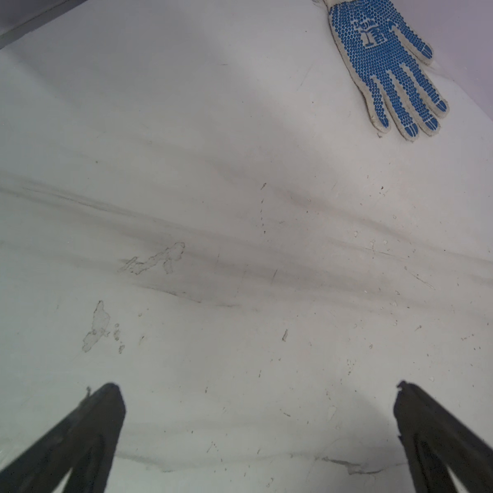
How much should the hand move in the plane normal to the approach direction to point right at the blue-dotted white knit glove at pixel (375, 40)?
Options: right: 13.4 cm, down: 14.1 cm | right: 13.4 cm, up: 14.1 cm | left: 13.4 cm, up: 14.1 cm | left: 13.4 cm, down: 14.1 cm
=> right: 13.4 cm, up: 14.1 cm
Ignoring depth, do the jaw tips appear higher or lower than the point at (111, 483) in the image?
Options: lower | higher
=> higher
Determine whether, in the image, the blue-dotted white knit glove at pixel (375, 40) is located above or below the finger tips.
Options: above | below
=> above
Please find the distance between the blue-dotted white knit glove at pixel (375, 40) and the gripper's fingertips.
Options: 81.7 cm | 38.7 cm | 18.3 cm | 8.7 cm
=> 38.7 cm
